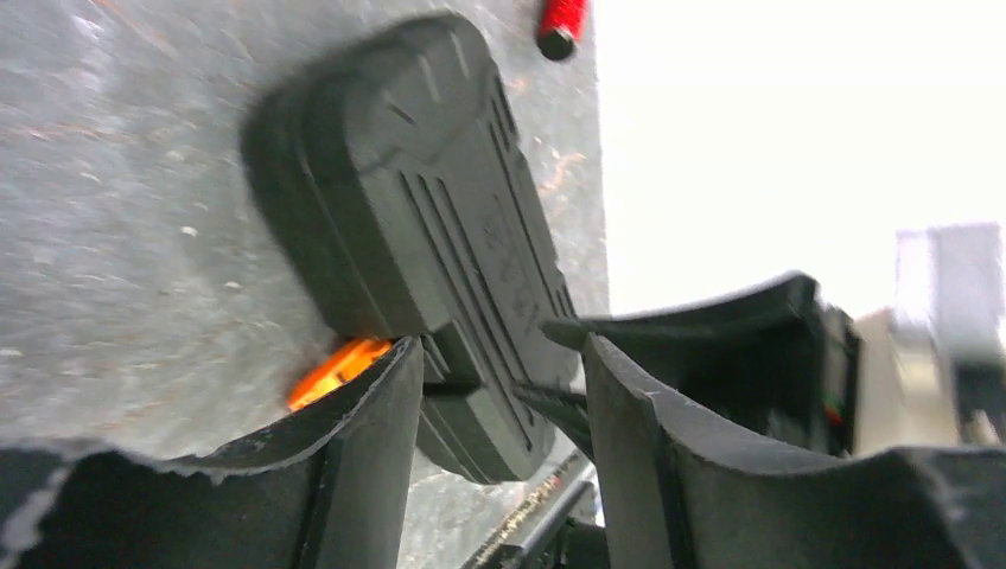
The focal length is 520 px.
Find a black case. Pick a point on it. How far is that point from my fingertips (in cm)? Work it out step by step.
Where the fingertips would meet: at (504, 350), depth ≈ 14.9 cm
Black case: at (396, 192), depth ≈ 19.1 cm
Ahead = object depth − fingertip depth = 19.1 − 14.9 = 4.2 cm
Right of the fingertips ≈ -4.1 cm
Down from the fingertips ≈ -5.3 cm
Straight-line distance = √(ahead² + right² + down²) = √(4.2² + (-4.1)² + (-5.3)²) = 7.9 cm
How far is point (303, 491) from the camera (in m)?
0.06
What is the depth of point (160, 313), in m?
0.18
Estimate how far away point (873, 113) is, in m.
0.61
